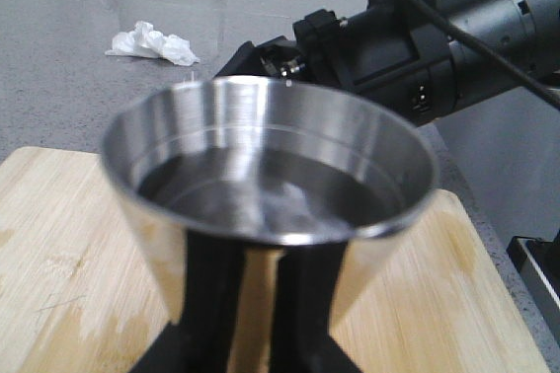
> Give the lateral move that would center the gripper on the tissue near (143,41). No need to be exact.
95 millimeters left
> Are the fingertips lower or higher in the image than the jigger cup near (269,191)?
lower
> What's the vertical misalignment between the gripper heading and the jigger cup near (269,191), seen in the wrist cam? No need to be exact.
40 millimeters up
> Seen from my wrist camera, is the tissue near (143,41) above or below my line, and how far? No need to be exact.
43 millimeters up
